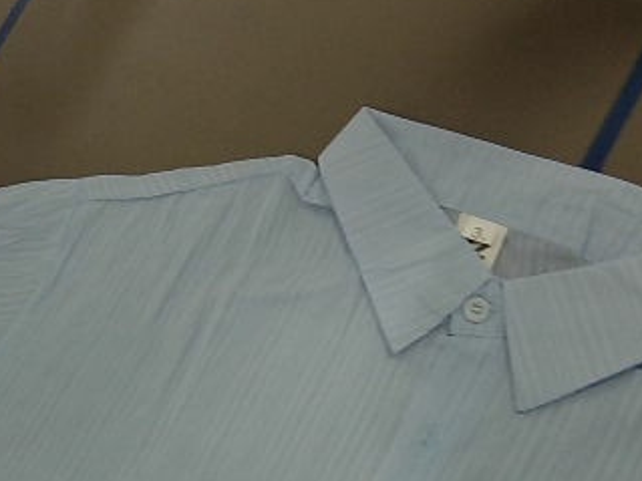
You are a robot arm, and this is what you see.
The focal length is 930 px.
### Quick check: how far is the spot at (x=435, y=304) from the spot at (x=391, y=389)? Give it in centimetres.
About 4.7 cm

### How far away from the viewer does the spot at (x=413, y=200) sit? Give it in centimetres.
About 49.2 cm

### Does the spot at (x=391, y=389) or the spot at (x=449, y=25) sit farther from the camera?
The spot at (x=449, y=25)

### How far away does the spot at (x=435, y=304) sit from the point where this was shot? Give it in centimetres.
About 46.8 cm

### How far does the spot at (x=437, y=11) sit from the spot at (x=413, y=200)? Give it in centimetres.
About 11.7 cm

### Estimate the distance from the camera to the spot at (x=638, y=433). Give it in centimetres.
About 42.1 cm

